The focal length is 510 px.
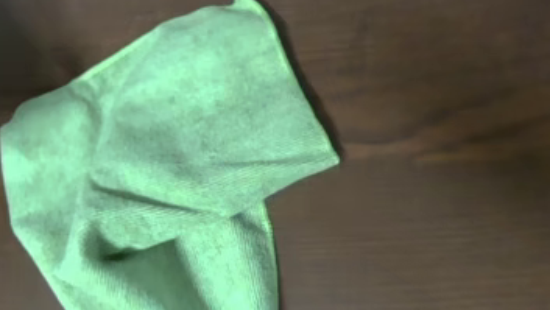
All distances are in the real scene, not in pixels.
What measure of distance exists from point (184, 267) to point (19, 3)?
0.848ft

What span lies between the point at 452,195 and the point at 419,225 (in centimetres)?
2.8

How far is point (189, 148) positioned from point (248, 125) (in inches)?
1.59

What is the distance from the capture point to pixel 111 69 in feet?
1.223

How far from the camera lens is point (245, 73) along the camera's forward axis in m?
0.342

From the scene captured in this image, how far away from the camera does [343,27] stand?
361mm

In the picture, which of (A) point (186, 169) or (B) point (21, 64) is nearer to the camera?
(A) point (186, 169)

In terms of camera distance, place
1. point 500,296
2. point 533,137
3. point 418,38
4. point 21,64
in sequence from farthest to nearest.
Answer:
point 21,64, point 418,38, point 533,137, point 500,296

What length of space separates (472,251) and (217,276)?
158 millimetres

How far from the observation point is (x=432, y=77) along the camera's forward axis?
0.340 metres

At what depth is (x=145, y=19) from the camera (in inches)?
15.27

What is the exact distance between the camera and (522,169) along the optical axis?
313 millimetres

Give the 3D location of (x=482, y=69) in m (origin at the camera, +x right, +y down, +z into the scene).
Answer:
(0.136, -0.056, 0.336)

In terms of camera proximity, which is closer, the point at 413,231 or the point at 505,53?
the point at 413,231

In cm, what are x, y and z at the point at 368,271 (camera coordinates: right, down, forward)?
(5.8, 7.2, 30.8)

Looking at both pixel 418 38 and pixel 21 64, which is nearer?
pixel 418 38

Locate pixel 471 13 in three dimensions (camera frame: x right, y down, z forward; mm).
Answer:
(133, -96, 350)

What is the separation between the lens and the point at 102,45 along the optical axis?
387 mm

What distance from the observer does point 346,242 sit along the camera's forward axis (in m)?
0.315

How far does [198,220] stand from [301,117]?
0.299 feet

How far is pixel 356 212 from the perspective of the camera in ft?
1.050

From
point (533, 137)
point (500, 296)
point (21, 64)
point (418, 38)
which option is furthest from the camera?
point (21, 64)

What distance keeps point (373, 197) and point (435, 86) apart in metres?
0.086
